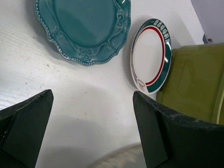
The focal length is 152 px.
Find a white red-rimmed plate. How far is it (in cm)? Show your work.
Pixel: (148, 56)
Opposite edges: (150, 19), (150, 94)
Span in pixels = 94 - 19 = 75 px
Actual span ≈ 19.6 cm
Depth = focal length × actual span / span in pixels = 152 × 19.6 / 75 = 39.7 cm
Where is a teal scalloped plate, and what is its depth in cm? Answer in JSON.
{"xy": [85, 17], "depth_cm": 27.0}
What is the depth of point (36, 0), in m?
0.198
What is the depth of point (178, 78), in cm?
44.9
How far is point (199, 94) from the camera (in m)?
0.387
